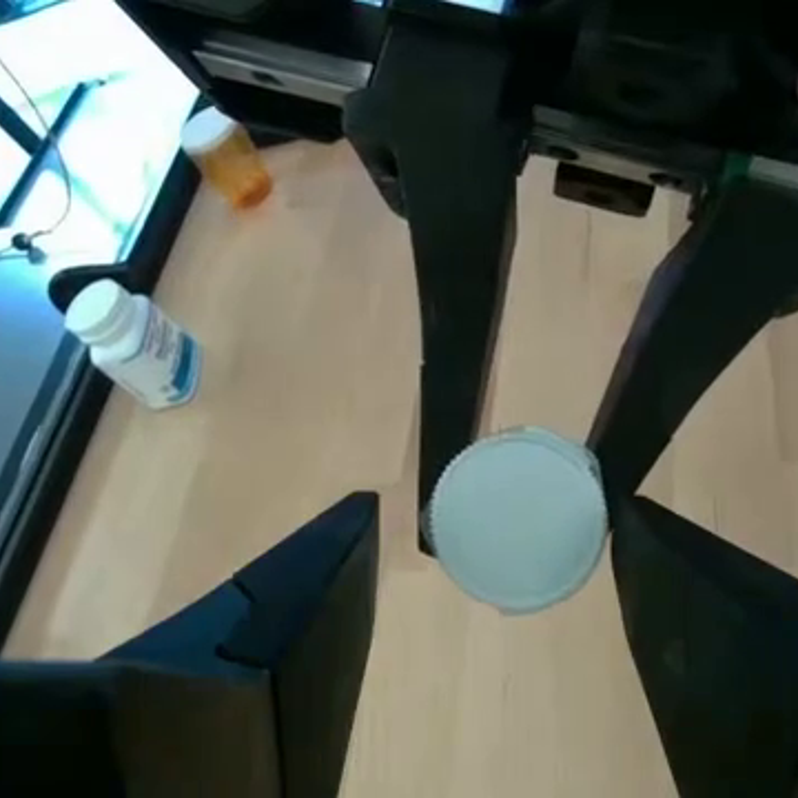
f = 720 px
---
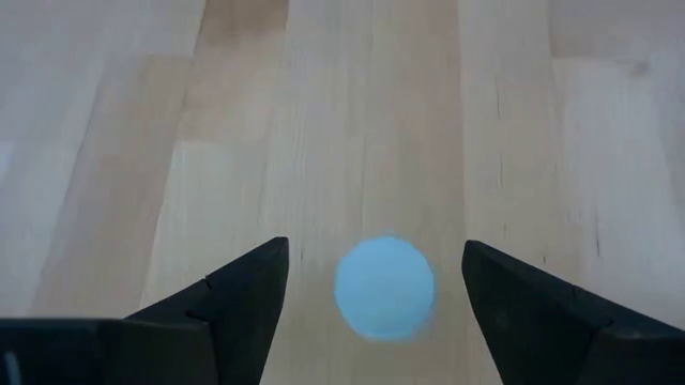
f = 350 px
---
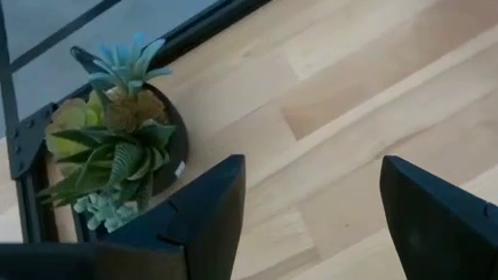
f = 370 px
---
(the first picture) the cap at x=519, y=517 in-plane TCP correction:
right: 3 millimetres, then up: 2 millimetres
